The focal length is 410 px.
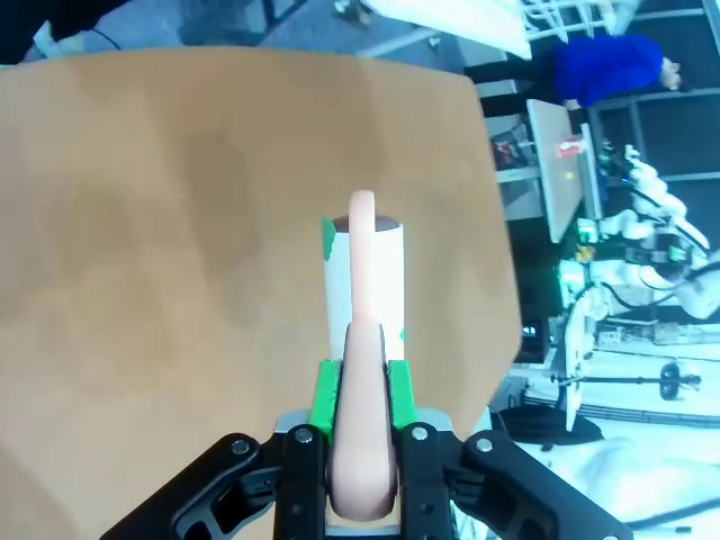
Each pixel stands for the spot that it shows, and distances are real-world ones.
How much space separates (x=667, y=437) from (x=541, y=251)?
93.09 inches

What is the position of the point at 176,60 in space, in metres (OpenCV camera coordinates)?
(-0.140, -0.166, 0.261)

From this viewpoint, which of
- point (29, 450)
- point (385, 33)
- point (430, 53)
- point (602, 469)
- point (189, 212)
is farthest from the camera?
point (430, 53)

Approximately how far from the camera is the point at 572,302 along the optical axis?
1667mm

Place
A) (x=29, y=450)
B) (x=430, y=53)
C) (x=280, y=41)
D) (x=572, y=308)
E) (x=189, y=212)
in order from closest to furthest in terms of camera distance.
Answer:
1. (x=29, y=450)
2. (x=189, y=212)
3. (x=280, y=41)
4. (x=572, y=308)
5. (x=430, y=53)

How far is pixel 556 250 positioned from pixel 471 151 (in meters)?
1.19

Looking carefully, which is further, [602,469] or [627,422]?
[627,422]

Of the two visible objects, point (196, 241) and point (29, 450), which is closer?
point (29, 450)

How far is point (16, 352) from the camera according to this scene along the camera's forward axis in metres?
0.17

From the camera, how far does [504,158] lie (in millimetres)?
1850

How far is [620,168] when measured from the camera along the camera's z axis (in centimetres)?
149.9

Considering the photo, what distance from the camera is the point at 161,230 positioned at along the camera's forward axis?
0.26m

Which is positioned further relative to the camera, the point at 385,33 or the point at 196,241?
the point at 385,33

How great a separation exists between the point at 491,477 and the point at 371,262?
0.303 feet

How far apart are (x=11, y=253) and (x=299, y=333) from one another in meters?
0.24

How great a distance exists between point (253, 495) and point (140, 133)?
0.819 ft

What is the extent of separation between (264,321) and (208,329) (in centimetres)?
5.4

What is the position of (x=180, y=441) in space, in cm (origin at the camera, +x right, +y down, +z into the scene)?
(-12.8, 11.8, 25.8)

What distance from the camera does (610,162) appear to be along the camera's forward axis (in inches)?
60.83

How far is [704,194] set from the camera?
2.95 meters

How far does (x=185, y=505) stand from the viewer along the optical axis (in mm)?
75

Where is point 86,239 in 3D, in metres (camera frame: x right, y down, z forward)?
(-0.171, -0.024, 0.215)

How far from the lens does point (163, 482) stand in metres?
0.24
